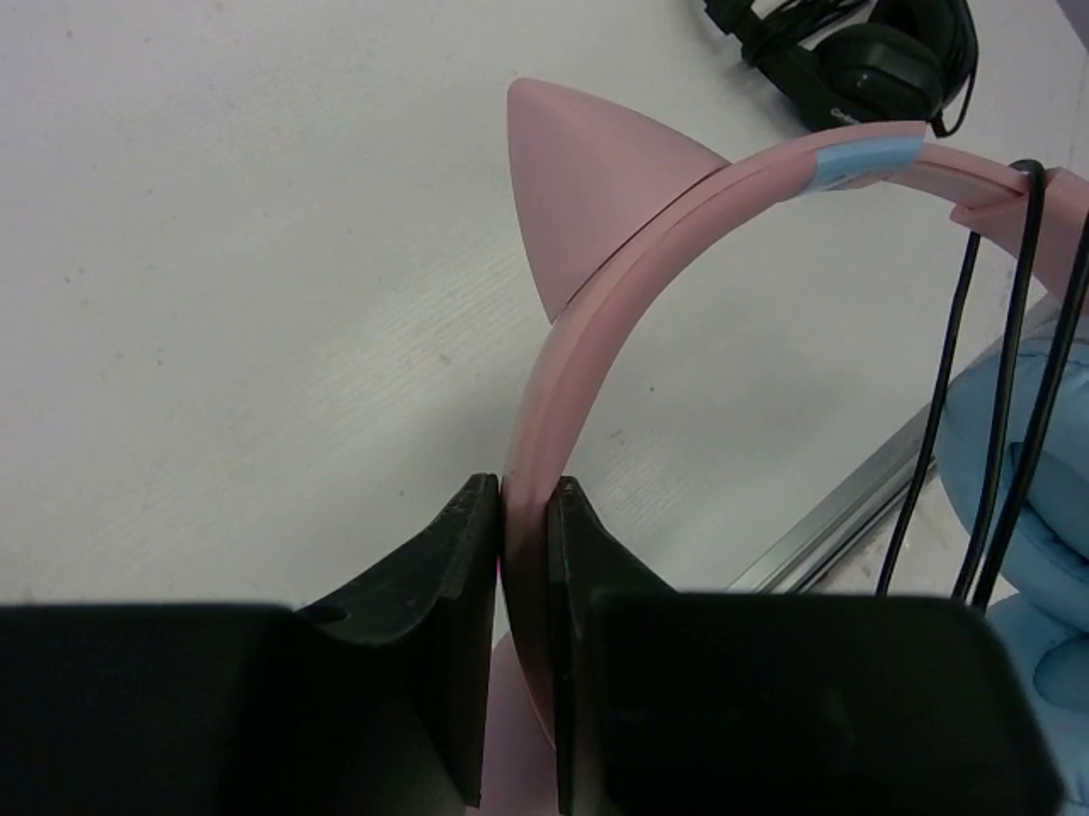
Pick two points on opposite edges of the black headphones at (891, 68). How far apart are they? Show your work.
Actual size ~ 13.5 cm
Endpoints: (758, 68), (975, 68)
Apparent size = 975 - 758 = 217 px
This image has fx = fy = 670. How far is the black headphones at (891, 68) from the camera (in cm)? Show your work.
Depth = focal length * actual size / apparent size = 670 * 13.5 / 217 = 41.7 cm
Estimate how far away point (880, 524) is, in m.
0.433
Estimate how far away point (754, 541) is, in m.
0.410
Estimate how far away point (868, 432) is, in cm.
44.1
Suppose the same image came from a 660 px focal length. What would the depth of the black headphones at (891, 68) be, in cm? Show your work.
Depth = focal length * actual size / apparent size = 660 * 13.5 / 217 = 41.1 cm
